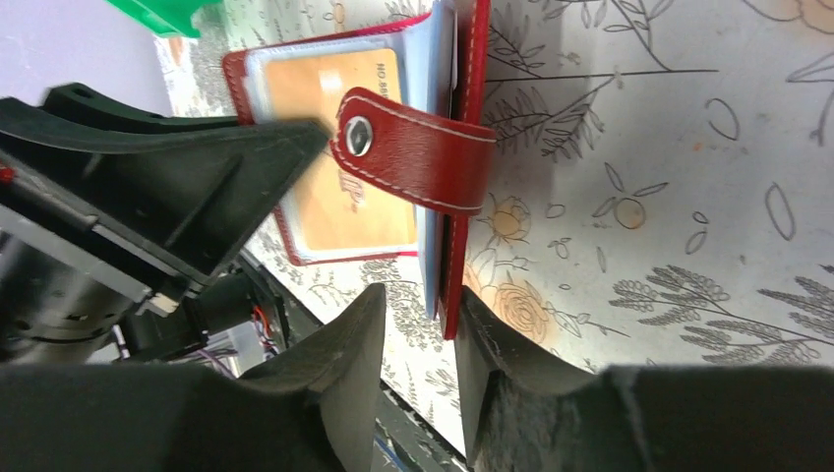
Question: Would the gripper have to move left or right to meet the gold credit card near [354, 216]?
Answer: left

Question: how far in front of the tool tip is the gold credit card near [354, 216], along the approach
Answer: 0.052 m

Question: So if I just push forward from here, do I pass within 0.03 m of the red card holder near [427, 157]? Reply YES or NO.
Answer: NO

